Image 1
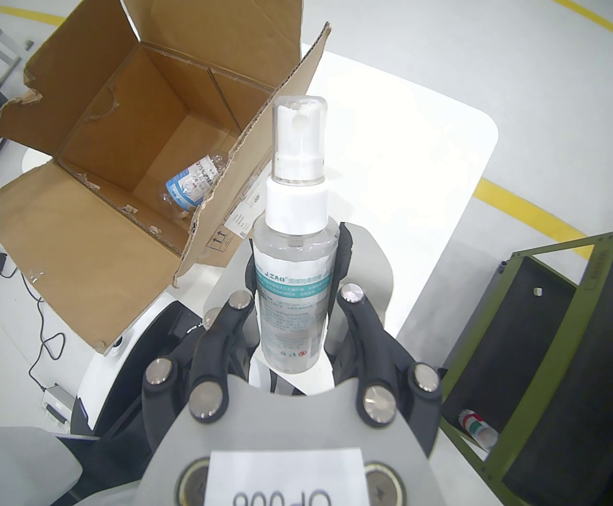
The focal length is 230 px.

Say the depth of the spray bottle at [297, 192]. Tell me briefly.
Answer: That's 8.5 centimeters.
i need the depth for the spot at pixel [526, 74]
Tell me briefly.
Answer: Looks like 102.6 centimeters.
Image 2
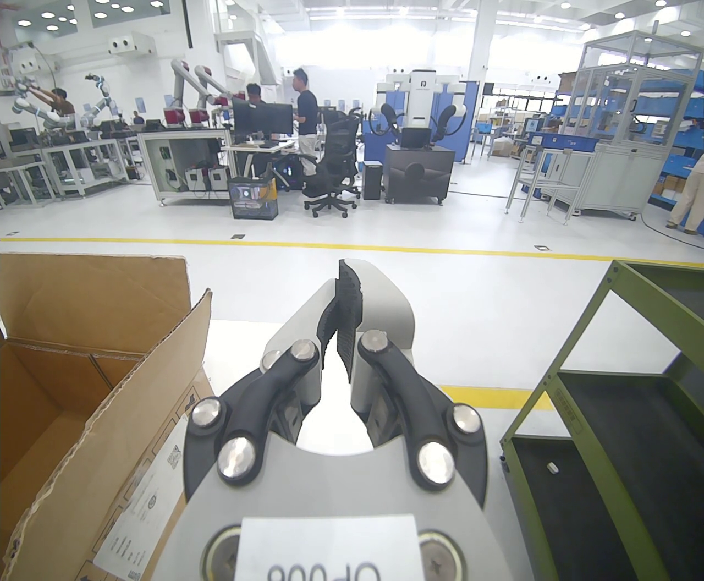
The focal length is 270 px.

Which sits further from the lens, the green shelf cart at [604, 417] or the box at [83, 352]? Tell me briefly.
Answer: The green shelf cart is deeper.
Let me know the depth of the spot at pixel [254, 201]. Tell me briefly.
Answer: Looks like 290.5 centimeters.
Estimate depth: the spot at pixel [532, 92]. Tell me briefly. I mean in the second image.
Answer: About 543.6 centimeters from the camera.
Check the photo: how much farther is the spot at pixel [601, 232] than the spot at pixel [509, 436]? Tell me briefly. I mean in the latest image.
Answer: About 197.6 centimeters further away.
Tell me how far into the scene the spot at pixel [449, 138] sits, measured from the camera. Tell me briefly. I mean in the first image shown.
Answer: 40.4 centimeters, roughly.
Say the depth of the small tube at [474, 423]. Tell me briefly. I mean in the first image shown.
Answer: Looks like 66.3 centimeters.
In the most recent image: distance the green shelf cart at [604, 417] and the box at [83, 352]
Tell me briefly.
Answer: It's about 97.2 centimeters.
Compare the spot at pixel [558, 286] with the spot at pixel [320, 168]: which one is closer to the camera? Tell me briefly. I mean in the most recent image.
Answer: The closer one is the spot at pixel [558, 286].
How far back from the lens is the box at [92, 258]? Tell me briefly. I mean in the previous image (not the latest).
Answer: Approximately 25.3 centimeters.
